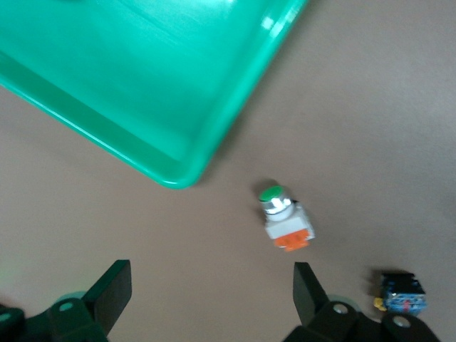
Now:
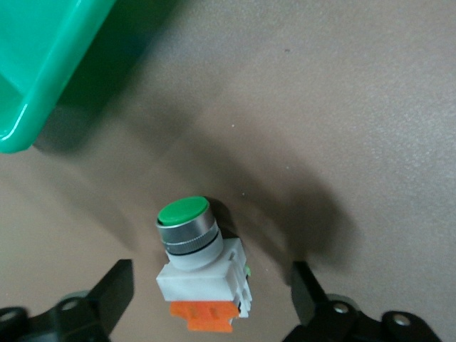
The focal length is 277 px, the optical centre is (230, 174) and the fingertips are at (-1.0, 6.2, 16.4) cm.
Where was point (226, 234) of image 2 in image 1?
[293, 201]
